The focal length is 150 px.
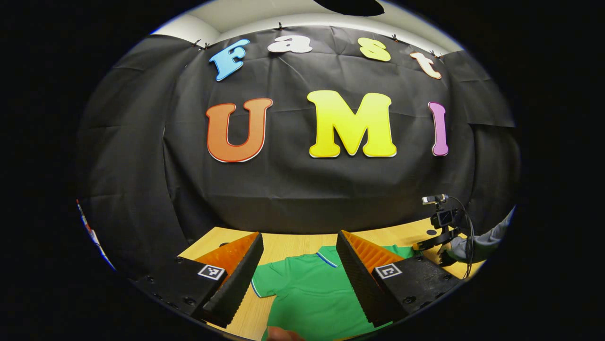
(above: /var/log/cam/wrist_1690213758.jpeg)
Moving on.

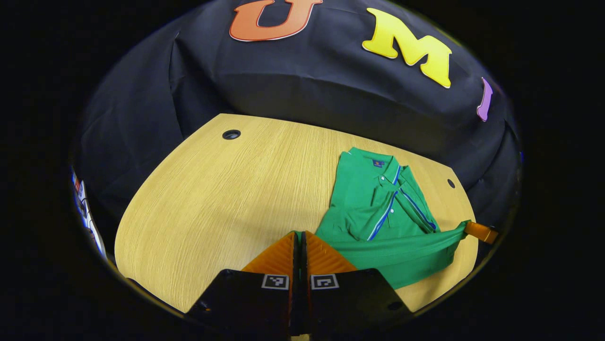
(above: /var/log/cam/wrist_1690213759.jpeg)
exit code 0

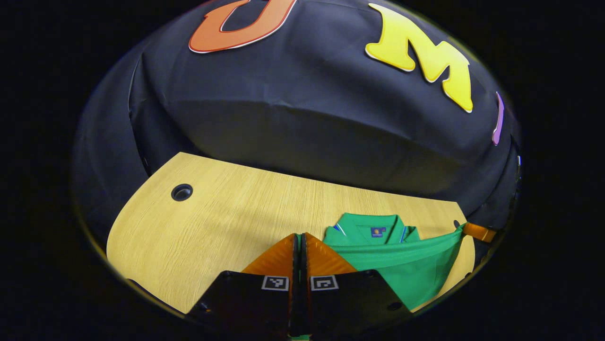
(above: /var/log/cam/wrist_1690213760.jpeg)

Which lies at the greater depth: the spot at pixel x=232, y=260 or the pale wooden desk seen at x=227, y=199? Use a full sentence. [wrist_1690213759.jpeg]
When the spot at pixel x=232, y=260 and the pale wooden desk seen at x=227, y=199 are compared by camera distance, the farther is the pale wooden desk seen at x=227, y=199.

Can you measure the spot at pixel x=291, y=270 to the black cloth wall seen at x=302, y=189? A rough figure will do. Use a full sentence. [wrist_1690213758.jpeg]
Between the spot at pixel x=291, y=270 and the black cloth wall seen at x=302, y=189, the distance is 32 cm.

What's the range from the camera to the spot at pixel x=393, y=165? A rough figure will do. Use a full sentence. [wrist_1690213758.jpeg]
The range from the camera to the spot at pixel x=393, y=165 is 51 cm.

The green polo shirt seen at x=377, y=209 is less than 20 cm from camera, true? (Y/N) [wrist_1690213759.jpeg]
N

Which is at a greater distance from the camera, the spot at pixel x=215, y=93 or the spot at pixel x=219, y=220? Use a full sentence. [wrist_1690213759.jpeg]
Given the spot at pixel x=215, y=93 and the spot at pixel x=219, y=220, the farther one from the lens is the spot at pixel x=215, y=93.

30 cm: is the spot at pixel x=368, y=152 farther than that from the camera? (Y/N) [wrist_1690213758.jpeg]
Y

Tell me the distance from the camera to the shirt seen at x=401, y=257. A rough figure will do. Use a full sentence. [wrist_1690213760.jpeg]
Along the camera's viewing axis, the shirt seen at x=401, y=257 is 19 cm out.

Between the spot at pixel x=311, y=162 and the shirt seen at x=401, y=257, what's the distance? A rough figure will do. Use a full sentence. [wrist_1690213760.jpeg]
Between the spot at pixel x=311, y=162 and the shirt seen at x=401, y=257, the distance is 30 cm.

